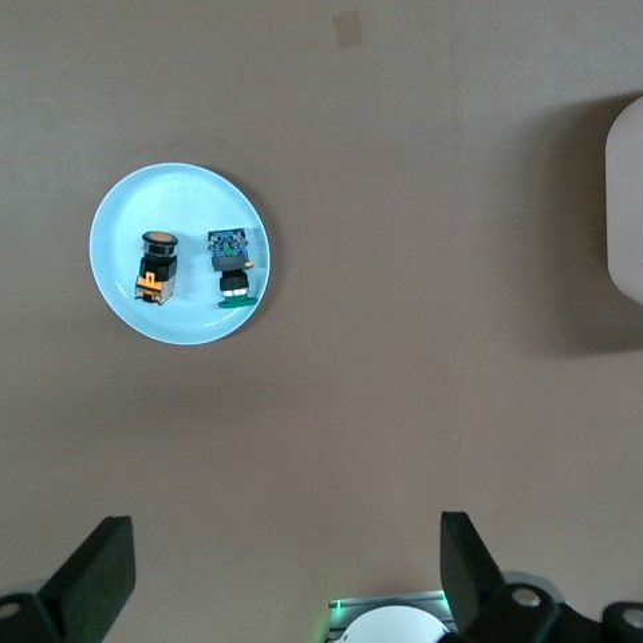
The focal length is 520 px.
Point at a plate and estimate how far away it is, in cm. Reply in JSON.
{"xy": [178, 215], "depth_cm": 53.1}
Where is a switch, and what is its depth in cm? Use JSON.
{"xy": [156, 265], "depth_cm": 51.1}
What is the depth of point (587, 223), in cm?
51.8
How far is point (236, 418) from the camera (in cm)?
59.2
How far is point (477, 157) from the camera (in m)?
0.506
